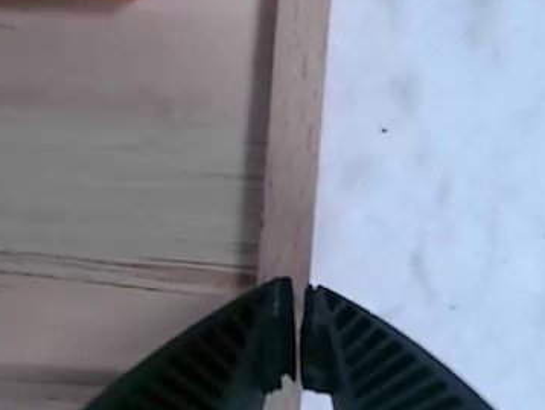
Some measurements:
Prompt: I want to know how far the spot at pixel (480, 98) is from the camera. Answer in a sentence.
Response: The depth of the spot at pixel (480, 98) is 13.0 centimeters.

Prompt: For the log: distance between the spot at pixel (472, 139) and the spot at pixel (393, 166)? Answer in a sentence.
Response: In the real scene, the spot at pixel (472, 139) and the spot at pixel (393, 166) are separated by 1.6 centimeters, point to point.

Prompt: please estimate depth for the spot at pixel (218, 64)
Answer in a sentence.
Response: In this image, the depth of the spot at pixel (218, 64) is roughly 13.1 centimeters.

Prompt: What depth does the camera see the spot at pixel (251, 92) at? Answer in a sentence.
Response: The distance from the camera to the spot at pixel (251, 92) comes out to 13.1 centimeters.

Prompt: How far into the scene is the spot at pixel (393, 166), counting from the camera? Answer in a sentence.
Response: Looking through the camera, the spot at pixel (393, 166) is about 13.3 centimeters away.

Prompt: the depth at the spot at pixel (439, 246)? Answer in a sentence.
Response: Along the camera's viewing axis, the spot at pixel (439, 246) is 13.5 centimeters out.

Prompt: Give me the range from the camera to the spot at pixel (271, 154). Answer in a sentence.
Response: The depth of the spot at pixel (271, 154) is 12.8 centimeters.

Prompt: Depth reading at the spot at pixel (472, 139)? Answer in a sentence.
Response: The camera depth at the spot at pixel (472, 139) is 13.1 centimeters.

